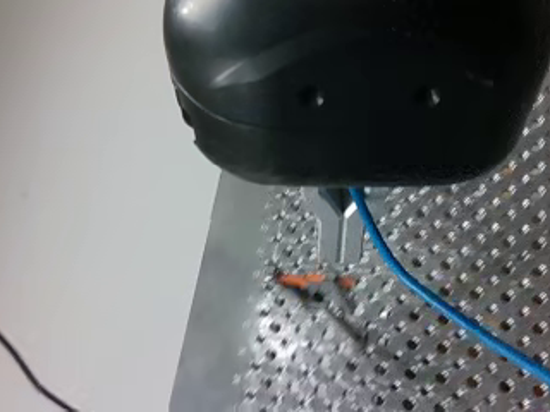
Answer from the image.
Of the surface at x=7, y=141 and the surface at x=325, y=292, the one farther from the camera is the surface at x=7, y=141.
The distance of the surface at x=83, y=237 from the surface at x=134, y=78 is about 17.0 cm.
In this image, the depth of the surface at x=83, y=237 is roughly 46.9 cm.
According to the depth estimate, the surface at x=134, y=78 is 53.1 cm from the camera.
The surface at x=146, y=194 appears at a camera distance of 46.9 cm.
